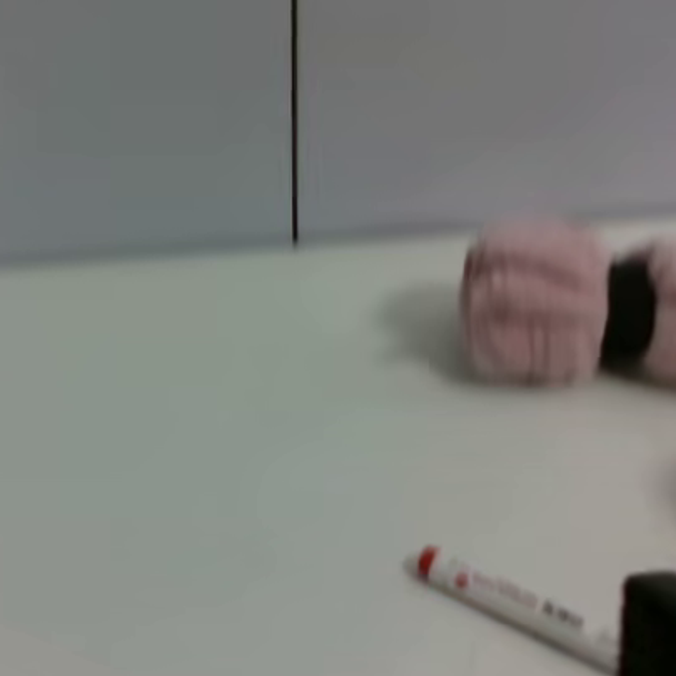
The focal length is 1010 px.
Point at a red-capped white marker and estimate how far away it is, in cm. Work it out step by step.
Location: (496, 596)
Opposite edges: (507, 623), (525, 588)
Apparent size = sqrt((525 - 507)^2 + (623 - 588)^2) = 39 px
Real size ≈ 2.0 cm
Distance = focal length * real size / apparent size = 1010 * 2.0 / 39 = 51.8 cm
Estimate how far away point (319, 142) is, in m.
0.71
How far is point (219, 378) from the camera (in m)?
0.64
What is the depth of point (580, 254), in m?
0.60
